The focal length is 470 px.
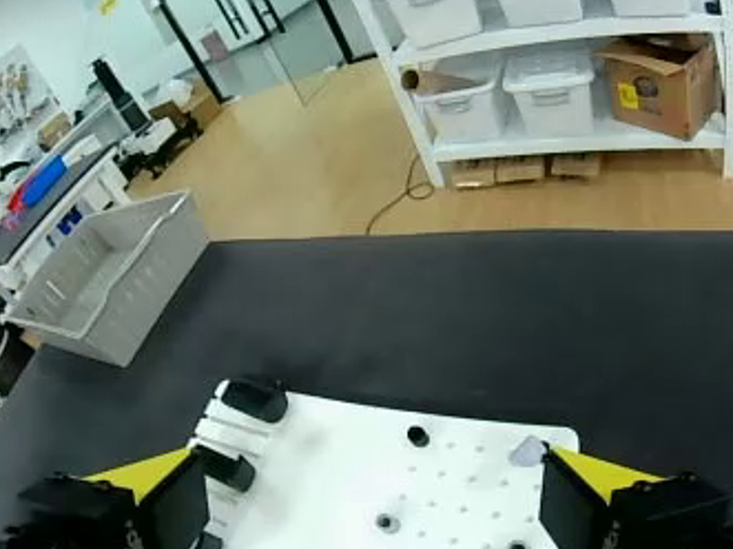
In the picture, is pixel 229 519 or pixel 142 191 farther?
pixel 142 191

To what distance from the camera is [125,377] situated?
48.5 centimetres

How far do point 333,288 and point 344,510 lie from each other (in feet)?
0.709

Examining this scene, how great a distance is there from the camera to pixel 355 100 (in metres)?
2.869

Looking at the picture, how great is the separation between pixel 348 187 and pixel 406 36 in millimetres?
826

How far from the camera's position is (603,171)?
5.007 ft

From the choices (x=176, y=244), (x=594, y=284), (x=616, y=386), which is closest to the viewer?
(x=616, y=386)

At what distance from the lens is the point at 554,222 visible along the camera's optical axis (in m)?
1.457

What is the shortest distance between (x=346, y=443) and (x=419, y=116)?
151.5 centimetres

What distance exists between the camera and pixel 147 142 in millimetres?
3532

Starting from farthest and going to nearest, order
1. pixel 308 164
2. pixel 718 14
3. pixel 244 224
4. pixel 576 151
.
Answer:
1. pixel 308 164
2. pixel 244 224
3. pixel 576 151
4. pixel 718 14

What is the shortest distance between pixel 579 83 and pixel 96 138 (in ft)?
12.505

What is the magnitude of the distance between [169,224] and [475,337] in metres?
0.403

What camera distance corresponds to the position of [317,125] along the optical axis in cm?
282.1

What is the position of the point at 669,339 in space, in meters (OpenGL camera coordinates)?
(0.199, -0.042, -0.260)

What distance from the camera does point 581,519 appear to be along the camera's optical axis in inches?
3.09

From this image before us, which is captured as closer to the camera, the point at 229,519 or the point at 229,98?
the point at 229,519

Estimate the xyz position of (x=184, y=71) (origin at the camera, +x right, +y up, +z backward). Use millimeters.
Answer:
(-1794, 1997, -4062)

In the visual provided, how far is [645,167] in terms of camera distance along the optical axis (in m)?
1.450

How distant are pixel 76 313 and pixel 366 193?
1.502 meters

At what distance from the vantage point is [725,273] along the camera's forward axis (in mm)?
269

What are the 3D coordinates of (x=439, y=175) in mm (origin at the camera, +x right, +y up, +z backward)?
(287, 392, -1817)

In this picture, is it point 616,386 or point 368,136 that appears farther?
point 368,136
